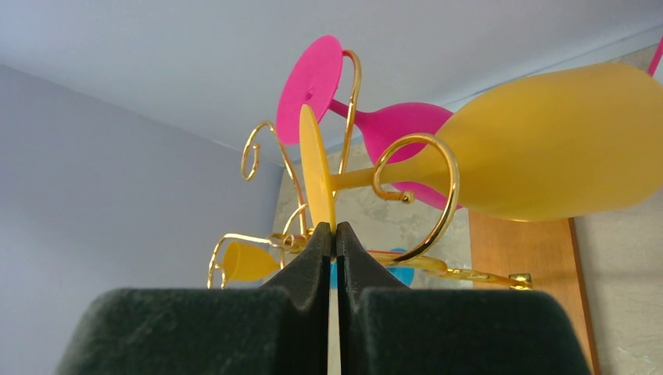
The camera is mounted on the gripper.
### Please report the distance between the lens and the spot at <527, 214>.
Options: 5.9 cm | 16.3 cm | 9.8 cm | 27.2 cm
16.3 cm

### How much is the distance from the spot at <252, 52> to the spot at <30, 249>?
Options: 30.6 cm | 59.6 cm
59.6 cm

### In terms of distance to the camera, which is greater: the spot at <421, 65> or the spot at <591, 223>?
Options: the spot at <421, 65> | the spot at <591, 223>
the spot at <421, 65>

### What's the z-distance of the spot at <30, 249> from the camera?
Options: 66.6 cm | 30.3 cm
66.6 cm

### Give me the direct distance from the spot at <335, 235> to the spot at <527, 214>.
Options: 18.8 cm | 5.2 cm | 9.9 cm | 2.8 cm
9.9 cm

### The spot at <252, 52> vs the spot at <188, 129>, which is nearer the lens?
Options: the spot at <188, 129> | the spot at <252, 52>
the spot at <252, 52>

